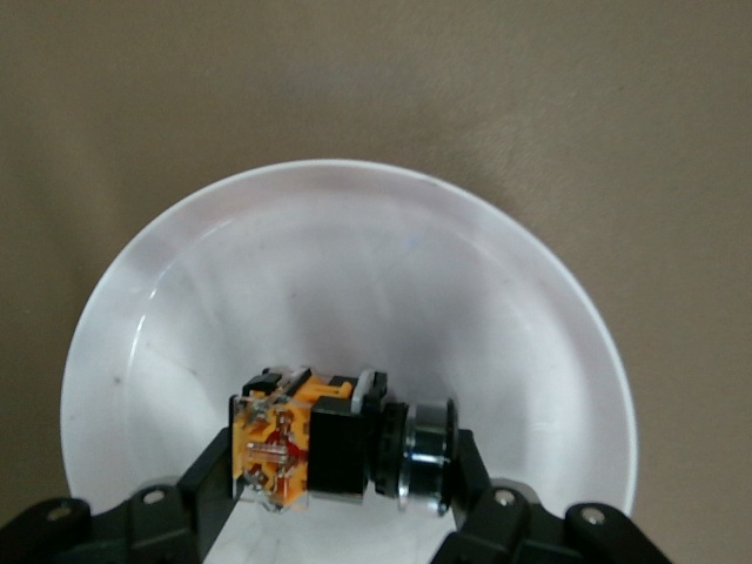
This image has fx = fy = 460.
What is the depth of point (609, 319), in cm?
15.1
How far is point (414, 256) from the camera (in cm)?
15.0
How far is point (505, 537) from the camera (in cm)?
9.6
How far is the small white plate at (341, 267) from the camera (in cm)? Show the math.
True size ≈ 17.0 cm
Edges: (76, 334), (610, 338)
Size in the image = √((610 - 76)² + (338 - 334)²) = 534 px
Depth = focal length × true size / size in the image = 460 × 17.0 / 534 = 14.6 cm
